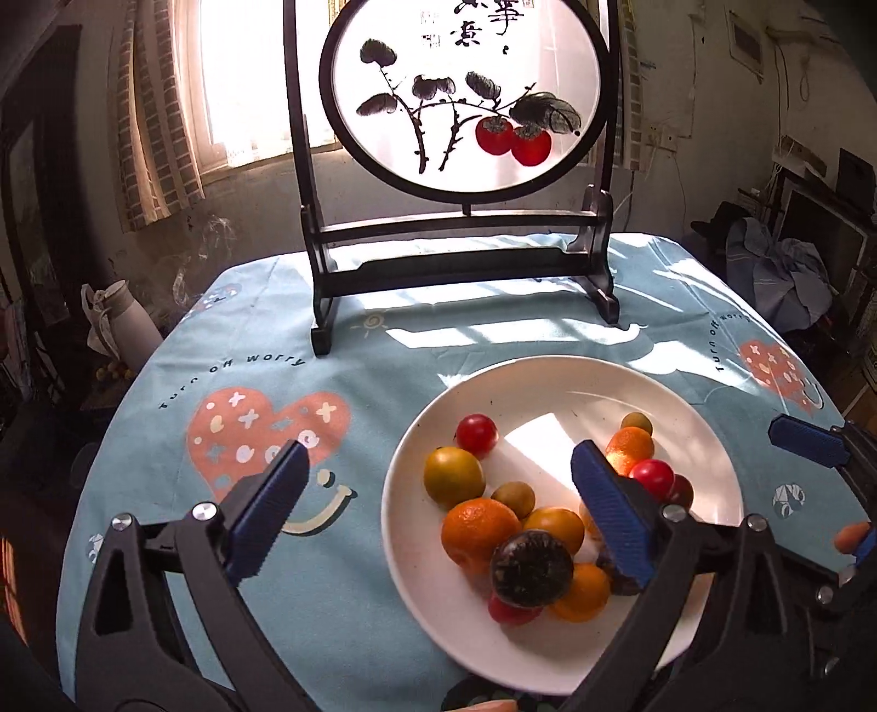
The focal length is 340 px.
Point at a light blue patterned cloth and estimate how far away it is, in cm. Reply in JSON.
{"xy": [324, 599], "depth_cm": 15.6}
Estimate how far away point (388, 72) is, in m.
0.254
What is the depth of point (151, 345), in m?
0.626
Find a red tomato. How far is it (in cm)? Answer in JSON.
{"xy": [476, 436], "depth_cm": 22.6}
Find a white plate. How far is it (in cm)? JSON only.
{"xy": [546, 404], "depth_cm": 26.8}
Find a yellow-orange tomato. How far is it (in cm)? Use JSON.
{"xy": [586, 597], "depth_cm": 12.8}
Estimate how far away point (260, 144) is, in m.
0.727
